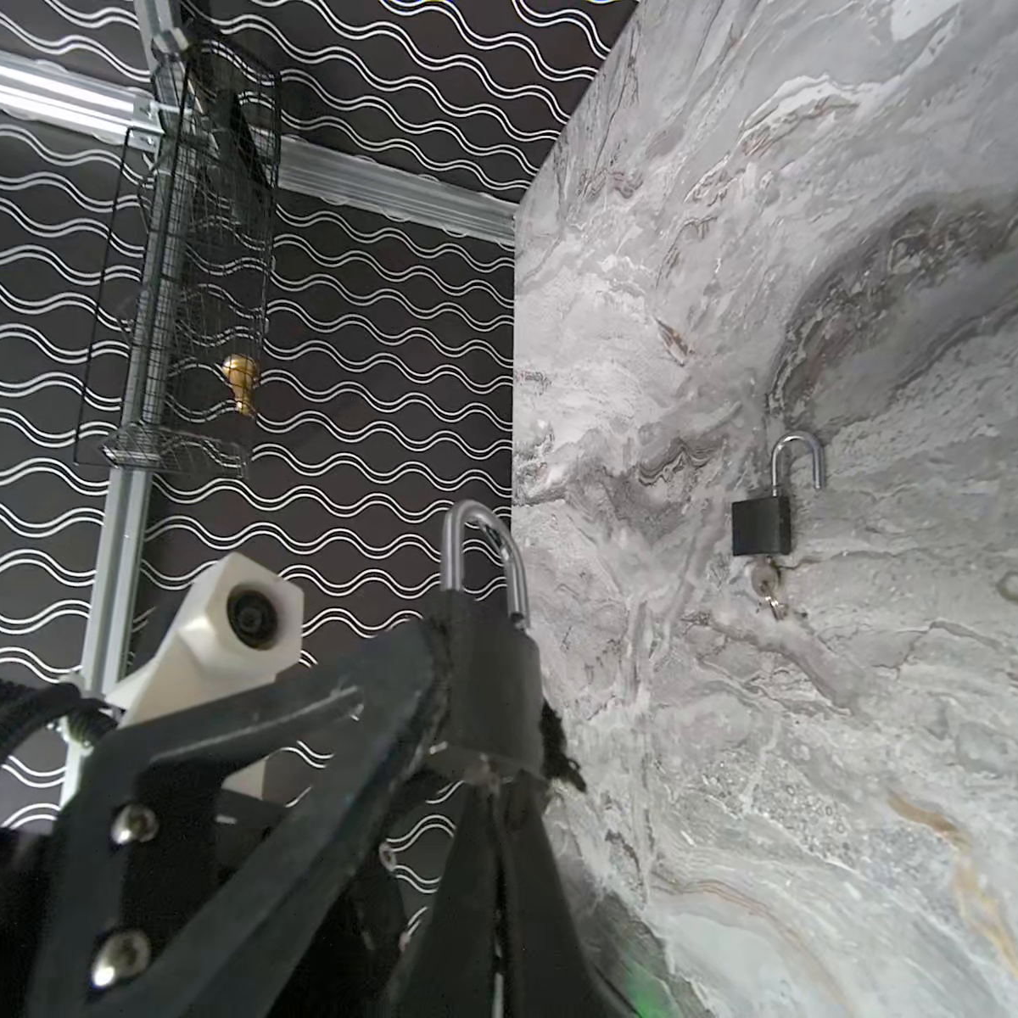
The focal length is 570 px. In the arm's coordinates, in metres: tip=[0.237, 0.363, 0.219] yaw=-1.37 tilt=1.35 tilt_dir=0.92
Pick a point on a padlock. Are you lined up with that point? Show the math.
Padlock: at (761, 517)
Going straight down, the gripper lands at: (492, 820)
Gap right in the image ~ -0.118 m (as if seen from straight overhead; perspective puts the point's pixel right of the landing spot)
Gap up in the image ~ 0.106 m
Image right, in the arm's axes = (cos(yaw), sin(yaw)) = (cos(-1.37), sin(-1.37)) = (0.199, -0.980)
Image up, in the arm's axes = (-sin(yaw), cos(yaw)) = (0.980, 0.199)
Move = gap right * image right + gap up * image up = -0.118 * (0.199, -0.980) + 0.106 * (0.980, 0.199) = (0.080, 0.137) m
New position = tip + move = (0.237, 0.363) + (0.080, 0.137) = (0.317, 0.500) m
Length of the move = sqrt(0.080**2 + 0.137**2) = 0.159 m
Lined up (within 0.02 m)? 0.159 >= 0.02, so no
